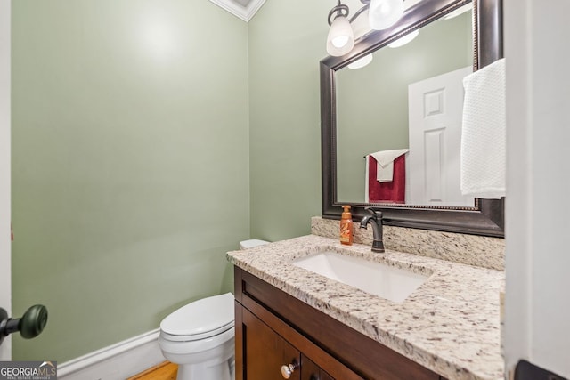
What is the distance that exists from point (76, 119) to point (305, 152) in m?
1.25

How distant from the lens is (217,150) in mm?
1606

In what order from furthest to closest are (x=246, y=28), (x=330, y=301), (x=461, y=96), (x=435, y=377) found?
1. (x=246, y=28)
2. (x=461, y=96)
3. (x=330, y=301)
4. (x=435, y=377)

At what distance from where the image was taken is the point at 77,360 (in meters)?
1.11

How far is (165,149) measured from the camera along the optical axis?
138 centimetres

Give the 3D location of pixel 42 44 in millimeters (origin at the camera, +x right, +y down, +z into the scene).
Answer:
(-1187, -714, 1037)

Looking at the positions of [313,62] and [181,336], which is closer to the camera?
[181,336]

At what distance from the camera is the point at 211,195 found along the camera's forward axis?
1.57 meters

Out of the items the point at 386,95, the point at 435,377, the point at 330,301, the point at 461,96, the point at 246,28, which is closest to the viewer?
the point at 435,377

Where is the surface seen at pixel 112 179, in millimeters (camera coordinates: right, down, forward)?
(-986, -61, 1213)

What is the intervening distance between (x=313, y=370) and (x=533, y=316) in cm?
50

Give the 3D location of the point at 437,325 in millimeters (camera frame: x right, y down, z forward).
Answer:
(283, 251, 393)

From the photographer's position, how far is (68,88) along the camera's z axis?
110 cm

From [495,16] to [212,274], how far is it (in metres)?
1.89

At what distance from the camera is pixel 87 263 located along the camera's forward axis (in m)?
1.14

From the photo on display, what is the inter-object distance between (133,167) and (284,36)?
1296mm

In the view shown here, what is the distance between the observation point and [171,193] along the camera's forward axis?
1.40 metres

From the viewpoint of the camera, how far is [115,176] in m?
1.22

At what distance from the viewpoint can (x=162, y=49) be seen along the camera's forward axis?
54.1 inches

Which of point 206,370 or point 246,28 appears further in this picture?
point 246,28

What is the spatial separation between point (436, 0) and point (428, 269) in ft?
3.17

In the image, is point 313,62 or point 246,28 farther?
point 246,28

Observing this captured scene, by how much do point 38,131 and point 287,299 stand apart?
1.41 meters
